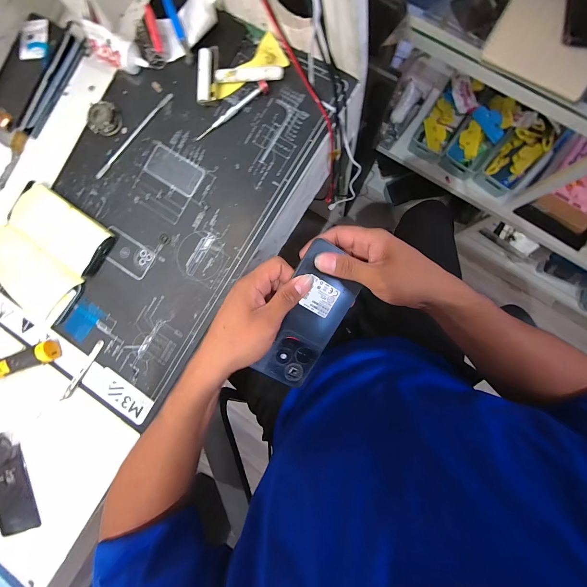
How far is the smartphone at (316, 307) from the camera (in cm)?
30.9
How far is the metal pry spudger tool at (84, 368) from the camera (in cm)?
42.0
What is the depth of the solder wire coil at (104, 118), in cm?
41.8
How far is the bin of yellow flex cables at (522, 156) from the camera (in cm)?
74.8
